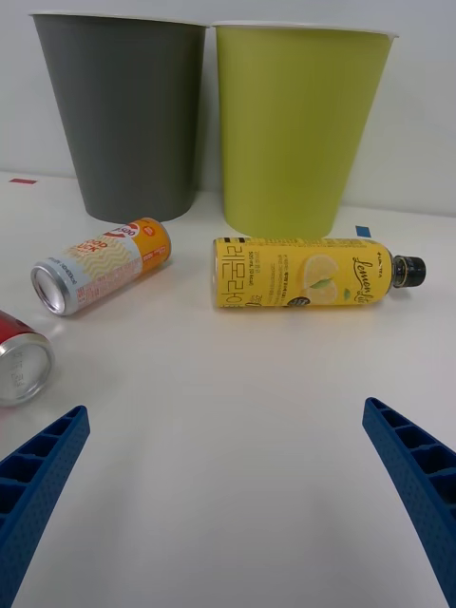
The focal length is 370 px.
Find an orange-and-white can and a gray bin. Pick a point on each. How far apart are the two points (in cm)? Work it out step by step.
Orange-and-white can: pixel (76, 277), depth: about 31.2 cm
Gray bin: pixel (128, 110), depth: about 41.9 cm
Offset in the image plane: about 19.8 cm
Depth offset = 41.9 - 31.2 = 10.7 cm
Straight-line distance = sqrt(offset in the image plane^2 + depth offset^2) = sqrt(19.8^2 + 10.7^2) = 22.5 cm
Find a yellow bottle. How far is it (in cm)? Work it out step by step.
Pixel: (237, 271)
Edge pixels: (319, 240), (319, 304)
Size in pixels = 304 - 240 = 64 px
Actual size: about 5.9 cm
Depth = focal length * actual size / size in pixels = 370 * 5.9 / 64 = 34.1 cm
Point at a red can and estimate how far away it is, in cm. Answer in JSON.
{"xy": [26, 362], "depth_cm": 24.3}
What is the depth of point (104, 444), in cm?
23.3
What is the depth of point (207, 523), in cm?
19.7
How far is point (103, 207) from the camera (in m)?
0.502
